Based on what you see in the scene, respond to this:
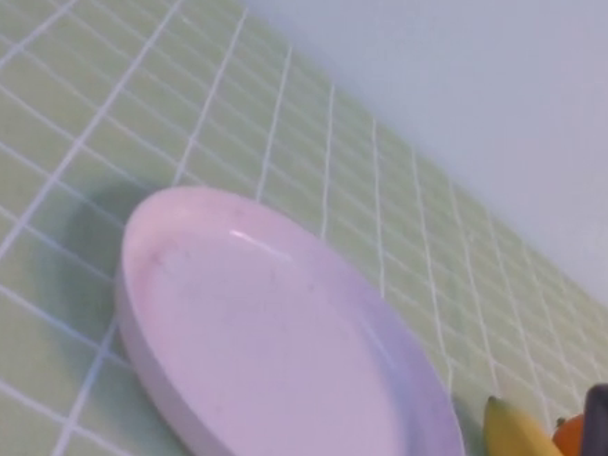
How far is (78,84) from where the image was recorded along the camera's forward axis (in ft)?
1.464

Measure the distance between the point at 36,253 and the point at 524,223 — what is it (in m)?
0.594

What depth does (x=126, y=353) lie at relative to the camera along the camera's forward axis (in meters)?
0.315

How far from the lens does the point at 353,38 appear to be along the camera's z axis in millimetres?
752

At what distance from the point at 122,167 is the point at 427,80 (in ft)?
1.373

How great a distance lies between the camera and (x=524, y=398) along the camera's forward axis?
539 mm

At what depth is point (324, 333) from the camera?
41.7 cm

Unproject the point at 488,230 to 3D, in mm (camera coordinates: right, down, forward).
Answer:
(173, 2, 776)

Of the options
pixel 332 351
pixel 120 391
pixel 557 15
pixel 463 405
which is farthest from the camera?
pixel 557 15

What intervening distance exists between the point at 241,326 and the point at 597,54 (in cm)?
50.3

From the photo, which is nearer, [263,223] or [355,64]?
[263,223]

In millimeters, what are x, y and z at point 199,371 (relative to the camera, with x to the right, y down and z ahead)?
(-42, 57, 333)

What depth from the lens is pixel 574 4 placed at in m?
0.720

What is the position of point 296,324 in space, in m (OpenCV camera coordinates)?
(-0.004, 0.047, 0.407)

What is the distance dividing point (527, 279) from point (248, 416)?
46.5 centimetres

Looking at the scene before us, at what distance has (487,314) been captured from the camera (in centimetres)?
60.8

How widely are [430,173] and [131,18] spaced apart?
0.331 m

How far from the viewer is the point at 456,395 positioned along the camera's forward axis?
476 mm

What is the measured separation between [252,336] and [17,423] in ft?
0.437

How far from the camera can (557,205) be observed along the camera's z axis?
814mm

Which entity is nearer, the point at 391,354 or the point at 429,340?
the point at 391,354

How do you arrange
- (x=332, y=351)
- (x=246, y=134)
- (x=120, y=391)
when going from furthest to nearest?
(x=246, y=134)
(x=332, y=351)
(x=120, y=391)

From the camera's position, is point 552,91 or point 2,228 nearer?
point 2,228
